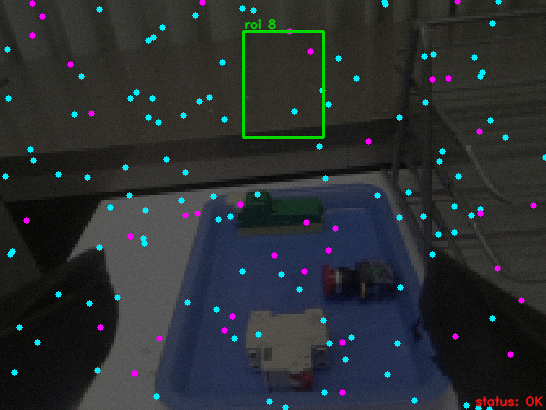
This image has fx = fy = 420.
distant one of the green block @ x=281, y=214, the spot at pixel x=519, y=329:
green block @ x=281, y=214
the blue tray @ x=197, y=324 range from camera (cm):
44.9
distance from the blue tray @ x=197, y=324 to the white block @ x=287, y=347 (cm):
11.8
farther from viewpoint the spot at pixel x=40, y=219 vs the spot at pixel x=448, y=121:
spot at pixel x=40, y=219
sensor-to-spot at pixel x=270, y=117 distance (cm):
68.6
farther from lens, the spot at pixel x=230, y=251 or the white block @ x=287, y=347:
spot at pixel x=230, y=251
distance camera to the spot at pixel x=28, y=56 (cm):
122.0
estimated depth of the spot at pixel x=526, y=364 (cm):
6.7
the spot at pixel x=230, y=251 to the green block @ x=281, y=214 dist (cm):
8.3
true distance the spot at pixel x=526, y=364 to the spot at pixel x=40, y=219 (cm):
81.2
